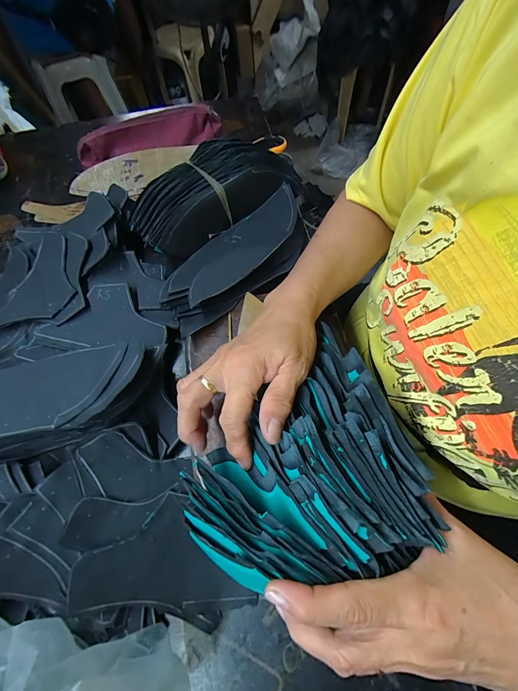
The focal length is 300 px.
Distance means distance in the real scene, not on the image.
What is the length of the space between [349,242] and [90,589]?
0.374 metres

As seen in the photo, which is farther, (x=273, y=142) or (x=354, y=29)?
(x=354, y=29)

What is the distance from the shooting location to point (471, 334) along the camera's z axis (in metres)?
0.204

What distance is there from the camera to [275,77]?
1.412 m

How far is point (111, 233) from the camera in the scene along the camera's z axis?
0.385m

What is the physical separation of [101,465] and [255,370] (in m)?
0.168

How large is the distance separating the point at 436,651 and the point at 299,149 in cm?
189.9

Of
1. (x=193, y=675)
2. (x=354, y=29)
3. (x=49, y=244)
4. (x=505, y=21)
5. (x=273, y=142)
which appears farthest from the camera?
(x=354, y=29)

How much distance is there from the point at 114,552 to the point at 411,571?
21.8cm

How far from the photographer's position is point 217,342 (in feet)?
1.116

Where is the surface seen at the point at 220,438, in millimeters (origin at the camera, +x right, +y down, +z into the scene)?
(-38, 91, 291)

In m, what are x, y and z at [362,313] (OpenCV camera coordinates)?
(0.135, -0.041, 0.386)

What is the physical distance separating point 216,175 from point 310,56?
4.937 ft

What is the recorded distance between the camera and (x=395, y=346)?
0.927 ft

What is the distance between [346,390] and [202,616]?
0.720 feet

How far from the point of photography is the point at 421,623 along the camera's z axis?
157mm

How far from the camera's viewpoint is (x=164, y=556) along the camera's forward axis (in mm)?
250

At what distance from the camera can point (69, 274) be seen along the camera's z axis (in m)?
0.358

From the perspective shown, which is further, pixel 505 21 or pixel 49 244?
pixel 49 244

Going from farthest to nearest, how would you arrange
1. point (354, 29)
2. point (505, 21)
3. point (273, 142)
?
point (354, 29), point (273, 142), point (505, 21)

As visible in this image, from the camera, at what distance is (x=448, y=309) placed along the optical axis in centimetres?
21.4

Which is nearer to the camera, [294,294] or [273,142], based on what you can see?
[294,294]

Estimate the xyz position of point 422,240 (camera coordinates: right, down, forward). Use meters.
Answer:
(0.123, -0.079, 0.223)
